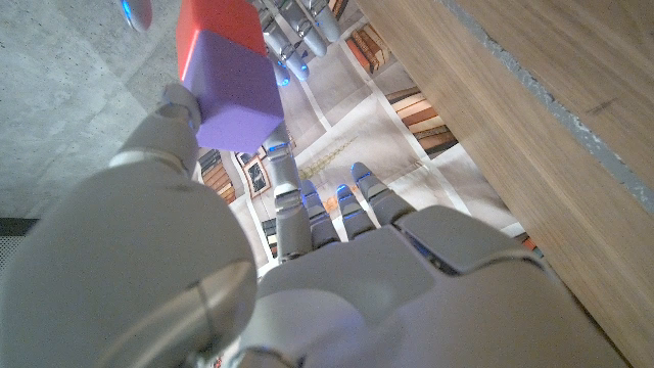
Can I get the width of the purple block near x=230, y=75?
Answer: 4.3 cm
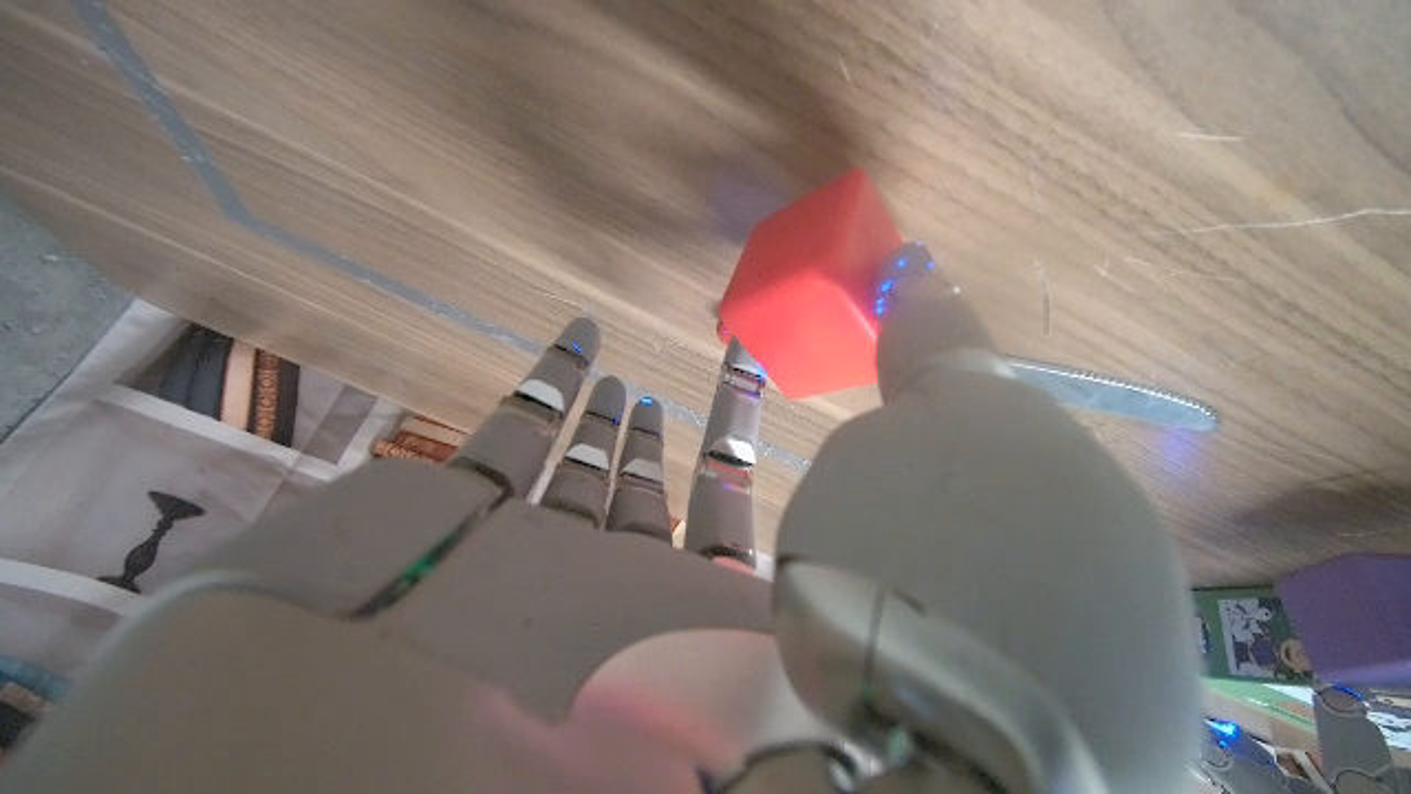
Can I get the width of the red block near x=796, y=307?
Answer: 4.2 cm
